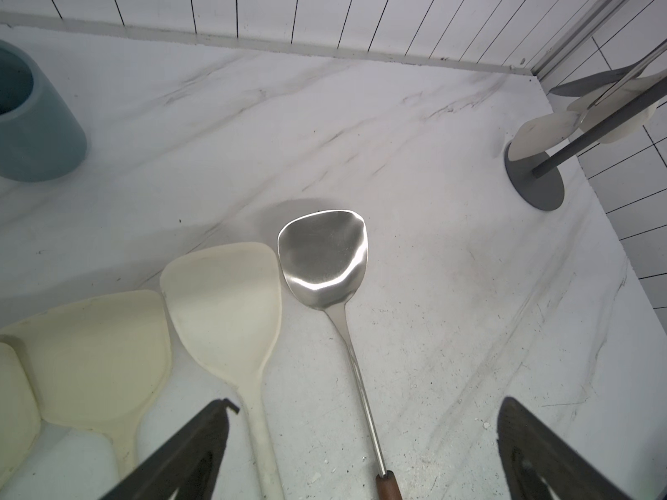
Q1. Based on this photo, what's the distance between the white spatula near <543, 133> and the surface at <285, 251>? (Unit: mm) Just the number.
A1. 445

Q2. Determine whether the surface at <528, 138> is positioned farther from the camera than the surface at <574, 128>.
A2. Yes

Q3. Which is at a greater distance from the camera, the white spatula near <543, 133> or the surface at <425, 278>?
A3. white spatula near <543, 133>

